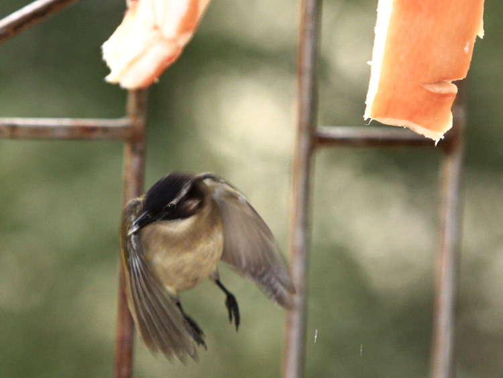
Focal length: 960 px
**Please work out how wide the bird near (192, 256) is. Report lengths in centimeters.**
Approximately 8.8 centimeters

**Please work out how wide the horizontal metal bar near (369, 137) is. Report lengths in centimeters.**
Approximately 1.4 centimeters

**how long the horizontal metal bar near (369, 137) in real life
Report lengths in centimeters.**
Approximately 9.3 centimeters

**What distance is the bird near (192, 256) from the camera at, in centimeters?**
Approximately 48.1 centimeters

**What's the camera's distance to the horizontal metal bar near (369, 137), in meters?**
Approximately 0.680 meters

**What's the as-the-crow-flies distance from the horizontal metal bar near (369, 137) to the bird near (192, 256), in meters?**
Approximately 0.239 meters

